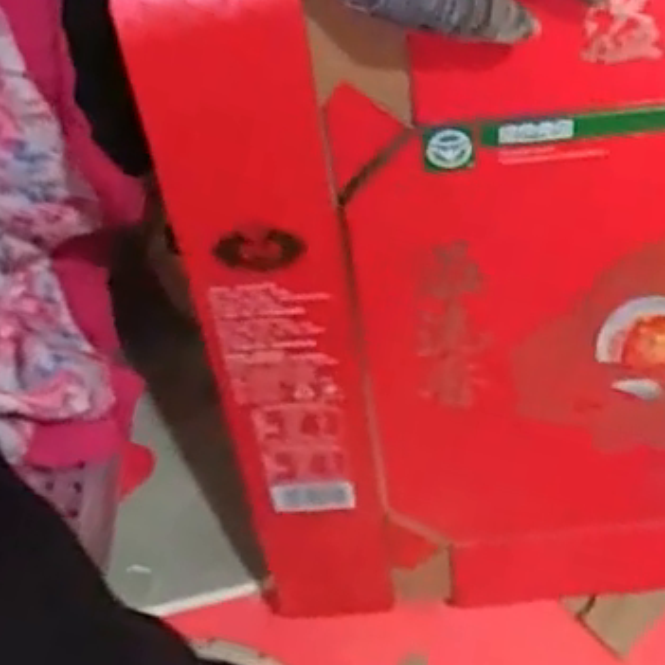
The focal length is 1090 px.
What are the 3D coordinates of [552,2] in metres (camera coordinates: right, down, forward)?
(0.093, -0.139, 0.451)

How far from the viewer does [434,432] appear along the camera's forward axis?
0.645 meters

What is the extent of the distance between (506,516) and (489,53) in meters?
0.334

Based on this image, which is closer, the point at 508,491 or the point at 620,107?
the point at 620,107

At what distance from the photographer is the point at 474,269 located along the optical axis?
0.567 meters

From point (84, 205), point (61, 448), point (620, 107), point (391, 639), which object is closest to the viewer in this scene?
point (620, 107)

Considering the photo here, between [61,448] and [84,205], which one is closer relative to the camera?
[84,205]

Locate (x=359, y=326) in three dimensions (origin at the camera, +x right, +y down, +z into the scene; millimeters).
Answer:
(15, -3, 591)

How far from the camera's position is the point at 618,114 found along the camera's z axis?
497mm

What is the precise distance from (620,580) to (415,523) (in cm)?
16.4

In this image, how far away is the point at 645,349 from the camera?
0.601 meters

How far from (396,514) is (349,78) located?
31.8 cm

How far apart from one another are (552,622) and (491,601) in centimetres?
6.2

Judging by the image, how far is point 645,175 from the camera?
20.66 inches

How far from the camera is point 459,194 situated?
530 mm

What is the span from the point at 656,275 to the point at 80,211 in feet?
1.007

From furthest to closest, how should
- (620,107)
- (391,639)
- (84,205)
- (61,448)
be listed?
(391,639) → (61,448) → (84,205) → (620,107)

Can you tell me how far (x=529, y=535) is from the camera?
2.335ft

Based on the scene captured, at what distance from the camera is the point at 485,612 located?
0.803m

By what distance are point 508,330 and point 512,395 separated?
4.9 cm

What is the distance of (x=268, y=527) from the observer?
0.729 metres

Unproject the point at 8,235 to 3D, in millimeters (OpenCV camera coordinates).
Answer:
(-175, -53, 615)
